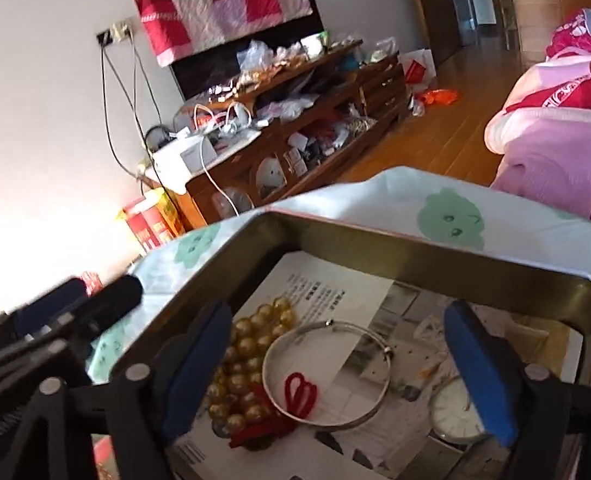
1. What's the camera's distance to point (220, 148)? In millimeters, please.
About 1110 millimeters from the camera.
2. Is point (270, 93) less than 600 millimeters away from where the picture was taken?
nope
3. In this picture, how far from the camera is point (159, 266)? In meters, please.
Its depth is about 0.288 meters.
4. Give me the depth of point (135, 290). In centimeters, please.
It's roughly 15.0 centimeters from the lens.
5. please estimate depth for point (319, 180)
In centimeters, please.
145.9 centimeters from the camera.
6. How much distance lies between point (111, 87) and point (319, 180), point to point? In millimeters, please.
They're about 1018 millimeters apart.
